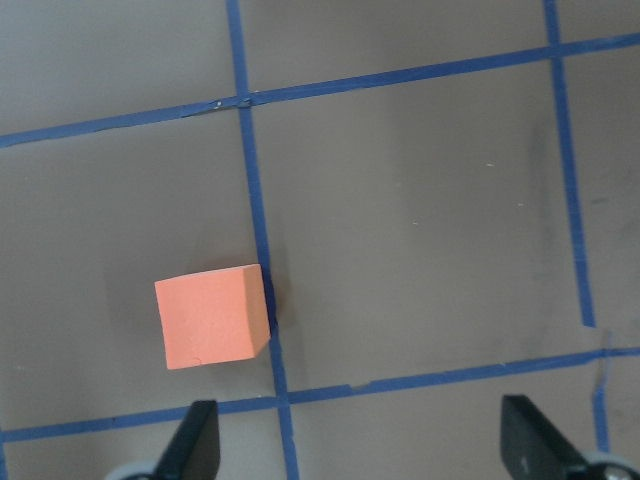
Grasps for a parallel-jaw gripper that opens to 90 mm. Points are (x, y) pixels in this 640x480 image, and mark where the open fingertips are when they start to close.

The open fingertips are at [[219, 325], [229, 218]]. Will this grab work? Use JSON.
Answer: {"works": false, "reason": "finger_hits_object"}

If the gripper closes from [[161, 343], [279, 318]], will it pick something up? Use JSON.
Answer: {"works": true}

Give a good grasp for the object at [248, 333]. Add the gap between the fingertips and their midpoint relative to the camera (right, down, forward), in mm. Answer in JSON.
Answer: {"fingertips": [[214, 255], [220, 368]], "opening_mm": 84, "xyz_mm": [-79, 55, 338]}

